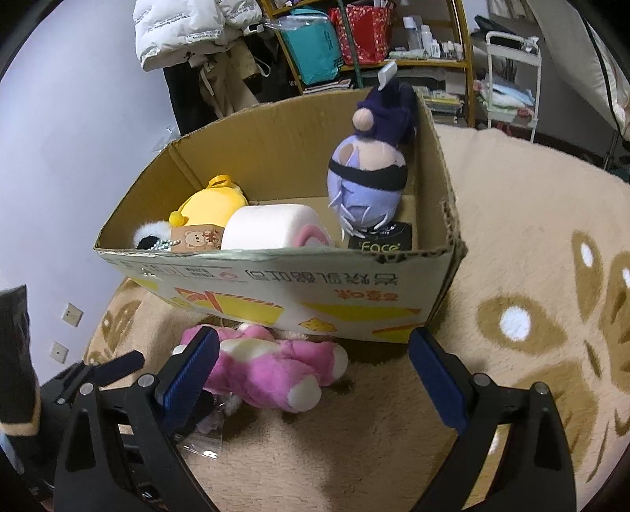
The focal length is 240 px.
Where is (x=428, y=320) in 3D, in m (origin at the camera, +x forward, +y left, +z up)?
(0.106, -0.055, -0.028)

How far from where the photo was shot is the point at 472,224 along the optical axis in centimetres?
18.3

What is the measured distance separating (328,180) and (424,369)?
0.12m

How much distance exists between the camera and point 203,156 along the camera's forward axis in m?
0.22

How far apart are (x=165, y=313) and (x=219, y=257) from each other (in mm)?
205

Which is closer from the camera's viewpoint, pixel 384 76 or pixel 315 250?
pixel 315 250

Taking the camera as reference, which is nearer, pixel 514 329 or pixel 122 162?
pixel 514 329

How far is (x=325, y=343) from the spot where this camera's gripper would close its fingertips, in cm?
2.1

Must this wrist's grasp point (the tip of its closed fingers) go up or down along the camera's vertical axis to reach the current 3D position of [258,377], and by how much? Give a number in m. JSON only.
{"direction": "down", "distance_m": 0.023}

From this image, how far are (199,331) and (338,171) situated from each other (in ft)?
0.37

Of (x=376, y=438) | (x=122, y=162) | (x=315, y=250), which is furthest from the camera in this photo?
(x=122, y=162)

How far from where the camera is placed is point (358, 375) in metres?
0.15

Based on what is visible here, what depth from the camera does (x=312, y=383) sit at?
10.4cm

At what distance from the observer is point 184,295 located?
15.7 centimetres

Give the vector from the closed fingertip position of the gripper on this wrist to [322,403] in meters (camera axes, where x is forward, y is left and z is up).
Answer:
(0.015, -0.005, -0.059)

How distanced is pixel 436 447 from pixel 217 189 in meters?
0.28

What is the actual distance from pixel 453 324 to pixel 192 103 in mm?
1039

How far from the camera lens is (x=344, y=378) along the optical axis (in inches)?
5.90

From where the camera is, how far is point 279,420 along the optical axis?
0.474ft

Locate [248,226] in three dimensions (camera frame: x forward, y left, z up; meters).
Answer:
(0.130, 0.036, 0.019)

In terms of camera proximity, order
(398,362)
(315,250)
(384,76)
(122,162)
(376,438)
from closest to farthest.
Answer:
(315,250)
(384,76)
(376,438)
(398,362)
(122,162)

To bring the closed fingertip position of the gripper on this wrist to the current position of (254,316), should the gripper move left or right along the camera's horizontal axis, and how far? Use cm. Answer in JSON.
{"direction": "left", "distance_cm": 4.1}

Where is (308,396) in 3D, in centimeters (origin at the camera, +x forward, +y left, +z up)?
(10.1, 0.3, -6.3)

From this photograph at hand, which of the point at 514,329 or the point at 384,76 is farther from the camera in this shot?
the point at 514,329

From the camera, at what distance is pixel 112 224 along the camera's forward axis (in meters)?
0.16

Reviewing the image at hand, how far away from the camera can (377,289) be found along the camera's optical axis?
8.4cm

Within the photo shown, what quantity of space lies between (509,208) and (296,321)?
0.739 ft
